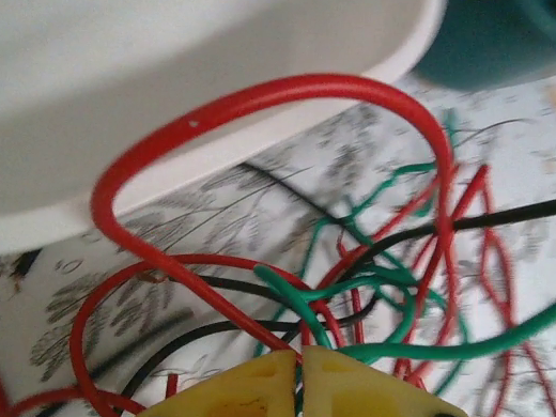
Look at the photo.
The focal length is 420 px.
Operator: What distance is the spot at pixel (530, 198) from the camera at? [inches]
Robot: Somewhere near 8.2 inches.
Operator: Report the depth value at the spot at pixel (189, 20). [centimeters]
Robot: The depth is 14.9 centimeters.
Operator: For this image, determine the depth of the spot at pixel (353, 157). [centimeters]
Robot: It's roughly 17.0 centimeters from the lens.
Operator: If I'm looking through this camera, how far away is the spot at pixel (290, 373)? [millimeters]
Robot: 77 millimeters.
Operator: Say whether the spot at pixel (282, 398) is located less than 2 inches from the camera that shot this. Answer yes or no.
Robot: No
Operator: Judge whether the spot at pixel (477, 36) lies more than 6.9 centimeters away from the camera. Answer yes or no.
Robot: Yes
